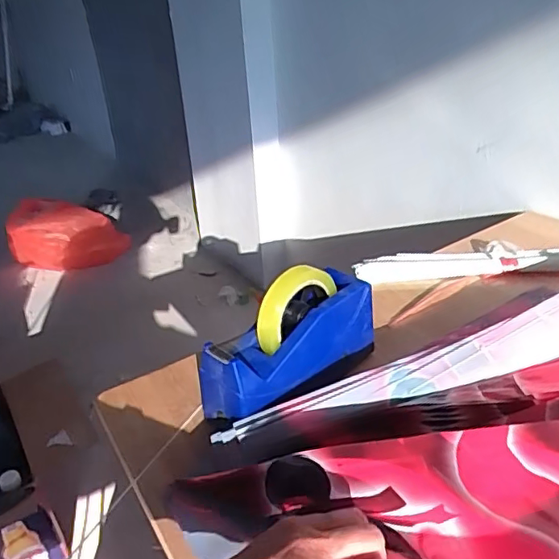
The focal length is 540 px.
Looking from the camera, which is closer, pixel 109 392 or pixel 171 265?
pixel 109 392

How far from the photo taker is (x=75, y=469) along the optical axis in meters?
1.098

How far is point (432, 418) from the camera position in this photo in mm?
486

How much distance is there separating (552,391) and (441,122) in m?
0.641

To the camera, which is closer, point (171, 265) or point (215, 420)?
point (215, 420)

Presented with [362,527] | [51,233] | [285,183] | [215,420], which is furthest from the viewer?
[51,233]

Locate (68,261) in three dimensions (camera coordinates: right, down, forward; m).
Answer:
(-0.772, -0.066, 1.966)

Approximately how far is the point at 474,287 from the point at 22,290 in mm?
1679

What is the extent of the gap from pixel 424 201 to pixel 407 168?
8.9 cm

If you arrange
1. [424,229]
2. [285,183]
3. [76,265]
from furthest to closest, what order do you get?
1. [76,265]
2. [285,183]
3. [424,229]

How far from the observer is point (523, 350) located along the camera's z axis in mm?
553

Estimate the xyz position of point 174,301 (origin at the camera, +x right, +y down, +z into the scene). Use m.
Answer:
(-0.358, 0.075, 1.826)

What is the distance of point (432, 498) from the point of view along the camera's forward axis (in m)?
0.377

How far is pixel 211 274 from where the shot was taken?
1811 mm

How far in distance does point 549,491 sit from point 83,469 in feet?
3.143

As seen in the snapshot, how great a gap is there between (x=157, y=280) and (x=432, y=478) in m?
1.611

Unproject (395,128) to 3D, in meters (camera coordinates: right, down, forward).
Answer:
(0.234, -0.304, 1.080)

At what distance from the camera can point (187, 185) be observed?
213.3 centimetres

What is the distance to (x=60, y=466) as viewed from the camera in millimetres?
1091

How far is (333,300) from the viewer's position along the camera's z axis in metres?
0.555

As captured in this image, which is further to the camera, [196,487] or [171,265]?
[171,265]

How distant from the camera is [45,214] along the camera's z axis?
1851 millimetres

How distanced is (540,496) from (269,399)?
0.235m
